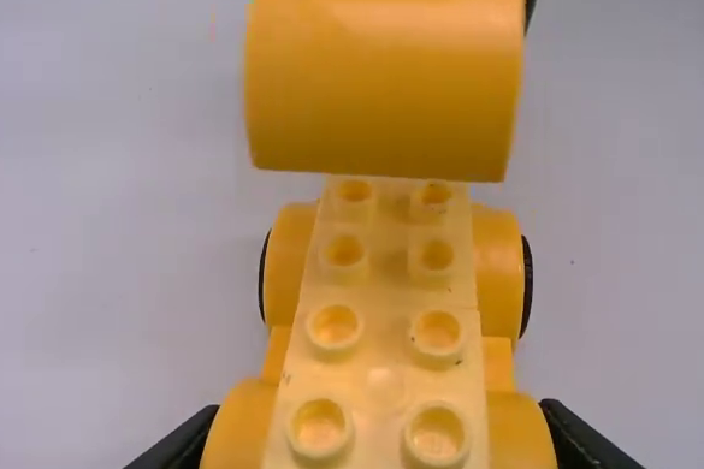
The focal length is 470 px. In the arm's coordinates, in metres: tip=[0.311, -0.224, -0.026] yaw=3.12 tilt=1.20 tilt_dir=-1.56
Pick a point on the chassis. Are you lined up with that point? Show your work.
Chassis: pixel (382, 375)
Spot straight below the gripper: (382, 428)
Offset right in the image ~ 0.002 m
Offset up in the image ~ -0.002 m
Image right, in the arm's axes = (cos(yaw), sin(yaw)) = (cos(3.12), sin(3.12)) = (-1.000, 0.022)
Image up, in the arm's axes = (-sin(yaw), cos(yaw)) = (-0.022, -1.000)
Move = offset right * image right + offset up * image up = 0.002 * (-1.000, 0.022) + (-0.002) * (-0.022, -1.000) = (-0.002, 0.002) m
Goal = tip + move = (0.311, -0.224) + (-0.002, 0.002) = (0.309, -0.222) m
Length of the move = sqrt((-0.002)**2 + 0.002**2) = 0.003 m
Lined up (within 0.02 m)? 0.003 < 0.02, so yes
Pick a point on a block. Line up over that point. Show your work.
Block: pixel (382, 73)
Spot straight below the gripper: (382, 428)
Offset right in the image ~ 0.006 m
Offset up in the image ~ 0.013 m
Image right, in the arm's axes = (cos(yaw), sin(yaw)) = (cos(3.12), sin(3.12)) = (-1.000, 0.022)
Image up, in the arm's axes = (-sin(yaw), cos(yaw)) = (-0.022, -1.000)
Move = offset right * image right + offset up * image up = 0.006 * (-1.000, 0.022) + 0.013 * (-0.022, -1.000) = (-0.006, -0.013) m
Goal = tip + move = (0.311, -0.224) + (-0.006, -0.013) = (0.305, -0.237) m
Length of the move = sqrt((-0.006)**2 + (-0.013)**2) = 0.014 m
Lined up to begin with (within 0.02 m)? 0.014 < 0.02, so yes
